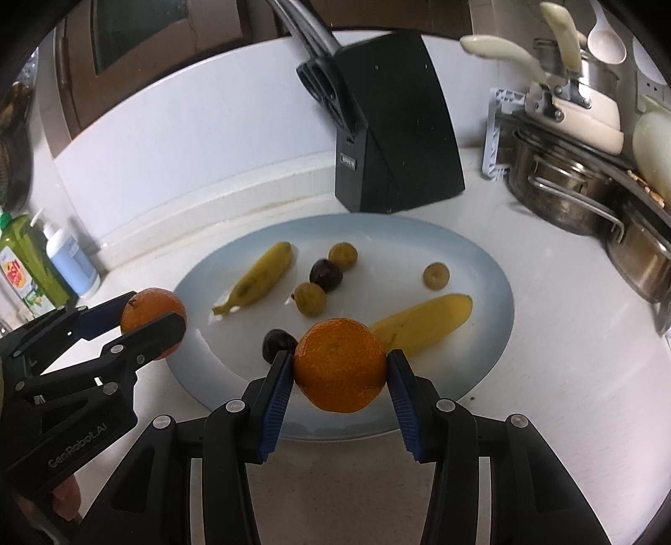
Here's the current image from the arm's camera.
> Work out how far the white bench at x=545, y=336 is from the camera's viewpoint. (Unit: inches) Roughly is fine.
I'd say 7 inches.
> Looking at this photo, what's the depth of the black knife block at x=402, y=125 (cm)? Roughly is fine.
Estimated at 23 centimeters.
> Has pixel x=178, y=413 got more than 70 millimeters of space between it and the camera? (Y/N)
Y
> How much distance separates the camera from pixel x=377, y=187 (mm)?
276 millimeters.
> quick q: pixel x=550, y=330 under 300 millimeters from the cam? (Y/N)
Y
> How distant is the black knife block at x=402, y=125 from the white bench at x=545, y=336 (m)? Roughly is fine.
Just about 0.25 meters.
